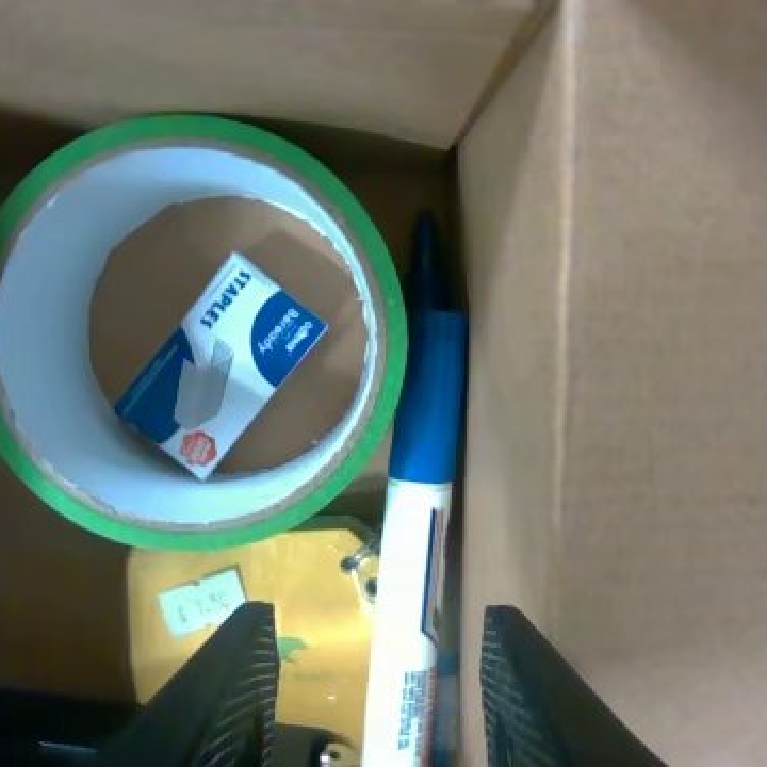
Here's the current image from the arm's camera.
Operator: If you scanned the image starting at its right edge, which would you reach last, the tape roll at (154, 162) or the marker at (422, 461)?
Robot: The tape roll
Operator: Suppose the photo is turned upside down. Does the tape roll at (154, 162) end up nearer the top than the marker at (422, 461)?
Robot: No
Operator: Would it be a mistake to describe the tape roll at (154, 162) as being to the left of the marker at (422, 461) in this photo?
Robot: No
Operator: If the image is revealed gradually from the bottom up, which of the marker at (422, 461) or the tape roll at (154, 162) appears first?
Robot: The marker
